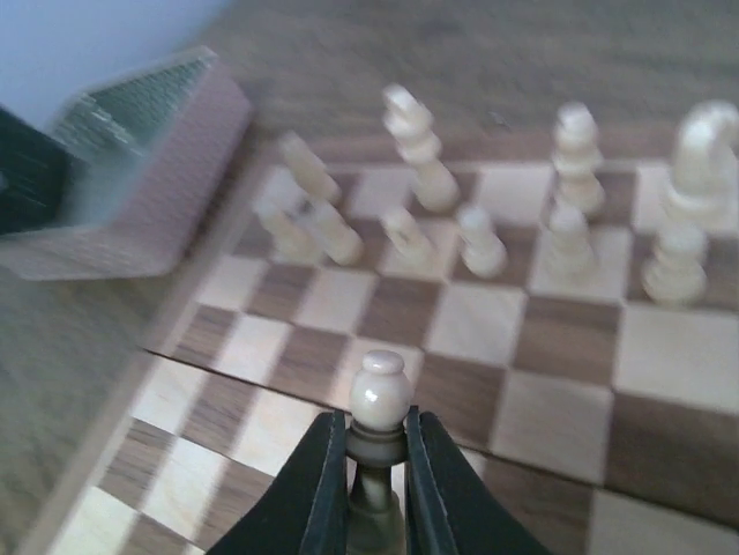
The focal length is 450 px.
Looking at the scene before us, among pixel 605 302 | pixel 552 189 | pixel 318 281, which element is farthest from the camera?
pixel 318 281

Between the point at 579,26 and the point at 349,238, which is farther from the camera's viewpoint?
the point at 579,26

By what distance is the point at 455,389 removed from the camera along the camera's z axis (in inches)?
5.96

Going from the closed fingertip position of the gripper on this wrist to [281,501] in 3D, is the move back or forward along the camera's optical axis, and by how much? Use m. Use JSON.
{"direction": "back", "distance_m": 0.037}

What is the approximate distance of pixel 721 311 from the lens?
134 mm

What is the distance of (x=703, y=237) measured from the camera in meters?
0.123

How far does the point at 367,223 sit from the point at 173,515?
0.142 m

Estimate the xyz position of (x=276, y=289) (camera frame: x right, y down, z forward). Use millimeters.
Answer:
(-42, 6, 209)

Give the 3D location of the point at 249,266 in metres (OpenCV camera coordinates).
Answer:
(-0.059, -0.005, 0.226)

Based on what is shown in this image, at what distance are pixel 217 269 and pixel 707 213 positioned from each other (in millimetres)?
209

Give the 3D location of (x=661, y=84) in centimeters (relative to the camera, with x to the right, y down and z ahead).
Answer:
(14.6, -9.5, 22.1)

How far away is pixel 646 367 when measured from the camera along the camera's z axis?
133 mm

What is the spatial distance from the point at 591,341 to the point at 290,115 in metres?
0.277

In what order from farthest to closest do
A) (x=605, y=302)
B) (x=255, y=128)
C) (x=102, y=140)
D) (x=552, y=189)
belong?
(x=102, y=140), (x=255, y=128), (x=552, y=189), (x=605, y=302)

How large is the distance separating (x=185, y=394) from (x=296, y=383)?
0.056 meters

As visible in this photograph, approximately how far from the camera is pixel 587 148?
0.146 m

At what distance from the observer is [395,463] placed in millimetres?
69

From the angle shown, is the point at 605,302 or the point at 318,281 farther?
the point at 318,281

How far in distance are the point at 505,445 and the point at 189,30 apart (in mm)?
643

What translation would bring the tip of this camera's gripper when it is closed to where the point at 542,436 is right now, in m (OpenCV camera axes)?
(0.050, 0.013, 0.038)

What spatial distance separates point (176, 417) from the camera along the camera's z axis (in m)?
0.191

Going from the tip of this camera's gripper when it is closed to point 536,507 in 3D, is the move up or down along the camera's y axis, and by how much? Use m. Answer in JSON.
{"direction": "down", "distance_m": 0.029}

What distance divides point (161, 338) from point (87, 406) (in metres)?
0.077

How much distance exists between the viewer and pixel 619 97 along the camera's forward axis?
0.745ft

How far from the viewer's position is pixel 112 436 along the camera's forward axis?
0.200 meters

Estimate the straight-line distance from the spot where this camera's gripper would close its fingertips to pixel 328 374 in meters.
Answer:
0.080

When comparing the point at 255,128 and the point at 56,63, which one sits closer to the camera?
the point at 255,128
